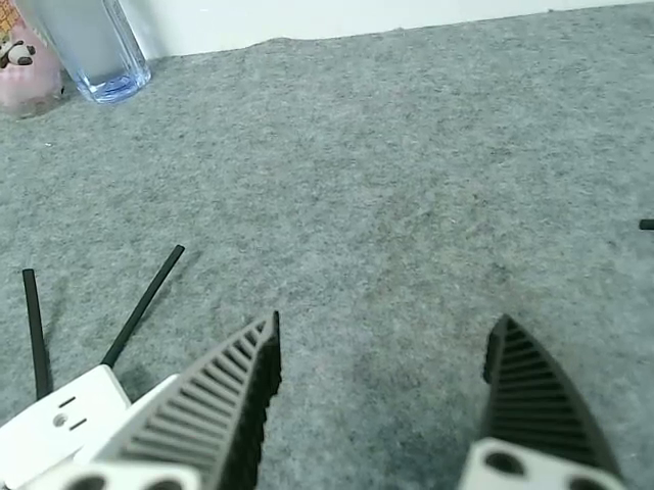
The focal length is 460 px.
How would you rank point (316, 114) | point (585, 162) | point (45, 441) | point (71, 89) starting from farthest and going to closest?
point (71, 89), point (316, 114), point (585, 162), point (45, 441)

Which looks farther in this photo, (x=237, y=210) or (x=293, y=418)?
(x=237, y=210)

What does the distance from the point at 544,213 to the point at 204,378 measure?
0.217 metres

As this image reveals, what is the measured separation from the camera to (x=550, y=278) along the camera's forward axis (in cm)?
22.6

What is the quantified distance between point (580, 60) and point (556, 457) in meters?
0.347

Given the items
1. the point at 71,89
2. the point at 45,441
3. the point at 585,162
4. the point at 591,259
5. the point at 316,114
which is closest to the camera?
the point at 45,441

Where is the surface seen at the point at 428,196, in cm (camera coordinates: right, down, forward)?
(6.1, -2.9, 27.2)

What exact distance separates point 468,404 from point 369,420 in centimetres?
4.2

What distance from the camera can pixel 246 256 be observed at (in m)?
0.261

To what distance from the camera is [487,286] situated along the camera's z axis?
0.746 feet

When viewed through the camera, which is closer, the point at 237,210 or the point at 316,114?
the point at 237,210

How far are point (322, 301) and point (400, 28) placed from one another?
286 mm

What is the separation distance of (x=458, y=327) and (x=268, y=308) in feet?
0.308

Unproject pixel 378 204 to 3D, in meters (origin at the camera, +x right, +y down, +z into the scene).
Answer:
(0.032, -0.025, 0.273)

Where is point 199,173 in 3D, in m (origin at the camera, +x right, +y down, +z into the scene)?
(-0.086, -0.050, 0.315)

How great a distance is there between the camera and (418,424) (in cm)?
19.0

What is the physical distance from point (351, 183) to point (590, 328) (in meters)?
0.151

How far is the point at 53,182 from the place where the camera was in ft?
1.082

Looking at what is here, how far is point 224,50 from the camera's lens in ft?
1.394

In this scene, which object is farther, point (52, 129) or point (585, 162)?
point (52, 129)

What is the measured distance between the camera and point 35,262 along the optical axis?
0.918ft

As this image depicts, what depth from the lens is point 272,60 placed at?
1.315 feet

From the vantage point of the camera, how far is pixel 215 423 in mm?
86
